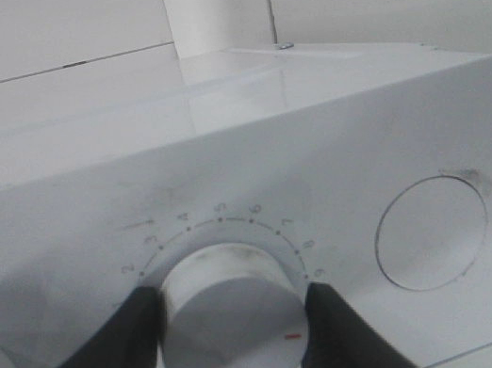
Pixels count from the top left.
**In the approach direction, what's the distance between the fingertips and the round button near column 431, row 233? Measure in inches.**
0.8 in more.

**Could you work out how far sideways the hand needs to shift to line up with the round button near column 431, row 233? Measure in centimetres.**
Roughly 5.9 cm to the right.

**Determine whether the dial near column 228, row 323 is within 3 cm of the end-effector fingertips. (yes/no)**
Yes

